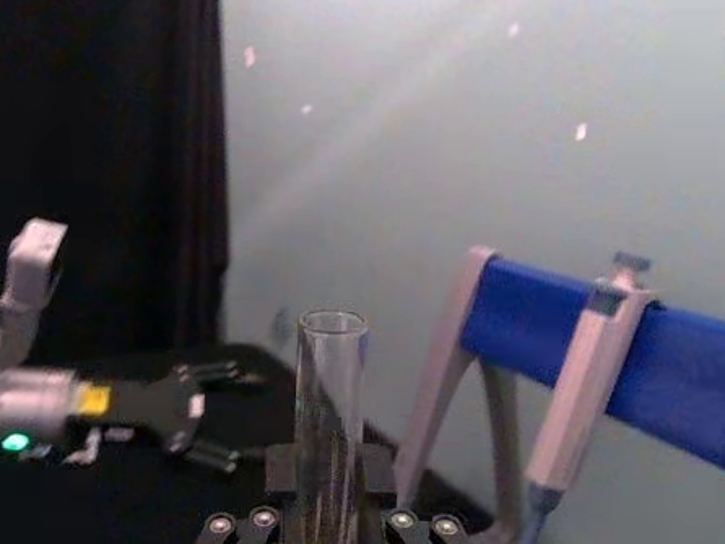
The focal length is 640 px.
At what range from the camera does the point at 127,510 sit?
56.9 cm

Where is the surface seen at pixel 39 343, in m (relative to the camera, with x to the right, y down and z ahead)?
(-0.525, 0.117, 0.997)

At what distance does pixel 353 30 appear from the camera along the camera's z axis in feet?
2.489

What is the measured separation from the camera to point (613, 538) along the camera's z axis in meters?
0.523

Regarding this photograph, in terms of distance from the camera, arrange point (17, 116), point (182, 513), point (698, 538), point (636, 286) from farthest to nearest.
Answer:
point (17, 116)
point (182, 513)
point (698, 538)
point (636, 286)

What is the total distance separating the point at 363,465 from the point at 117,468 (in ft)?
1.861

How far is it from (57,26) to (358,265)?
0.601 meters

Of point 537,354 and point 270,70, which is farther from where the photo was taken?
point 270,70

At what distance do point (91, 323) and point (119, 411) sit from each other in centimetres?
63.9

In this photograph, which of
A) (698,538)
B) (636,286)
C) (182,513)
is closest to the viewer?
(636,286)

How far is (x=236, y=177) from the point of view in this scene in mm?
1049

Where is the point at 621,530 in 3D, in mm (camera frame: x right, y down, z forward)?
(199, 200, 517)

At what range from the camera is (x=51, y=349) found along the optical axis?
3.309 ft

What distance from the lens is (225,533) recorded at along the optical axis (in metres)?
0.129

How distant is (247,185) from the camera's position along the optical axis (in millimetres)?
1017

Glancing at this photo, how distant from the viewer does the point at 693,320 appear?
0.351 meters

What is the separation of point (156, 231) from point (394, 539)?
1.006 meters

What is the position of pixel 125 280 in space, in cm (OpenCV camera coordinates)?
(-40.2, 1.4, 105.5)

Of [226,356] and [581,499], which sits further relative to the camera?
[226,356]

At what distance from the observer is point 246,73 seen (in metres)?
0.993

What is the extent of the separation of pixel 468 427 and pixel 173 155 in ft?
2.252

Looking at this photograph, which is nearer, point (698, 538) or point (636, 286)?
point (636, 286)

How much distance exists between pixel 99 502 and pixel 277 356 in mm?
428
